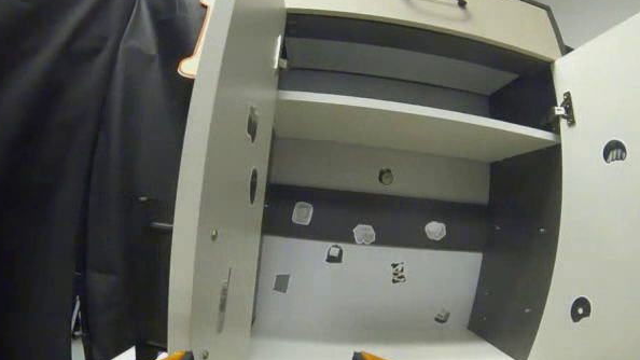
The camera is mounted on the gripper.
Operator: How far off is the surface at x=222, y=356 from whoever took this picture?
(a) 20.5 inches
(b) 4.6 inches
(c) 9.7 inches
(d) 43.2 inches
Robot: c
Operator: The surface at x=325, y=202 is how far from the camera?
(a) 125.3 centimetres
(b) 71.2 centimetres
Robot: b
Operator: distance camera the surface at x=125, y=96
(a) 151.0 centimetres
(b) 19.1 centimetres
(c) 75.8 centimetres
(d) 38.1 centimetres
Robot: c
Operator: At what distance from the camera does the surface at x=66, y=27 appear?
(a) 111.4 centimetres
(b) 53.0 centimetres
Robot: b
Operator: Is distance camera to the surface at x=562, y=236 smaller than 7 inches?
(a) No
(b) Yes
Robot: a
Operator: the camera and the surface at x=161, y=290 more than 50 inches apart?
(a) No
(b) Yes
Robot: a
